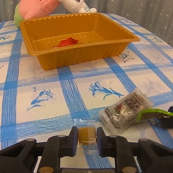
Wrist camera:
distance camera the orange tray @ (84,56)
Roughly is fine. 314 millimeters
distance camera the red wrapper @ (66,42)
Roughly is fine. 348 millimeters
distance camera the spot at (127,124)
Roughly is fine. 195 millimeters
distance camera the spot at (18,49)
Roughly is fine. 364 millimeters
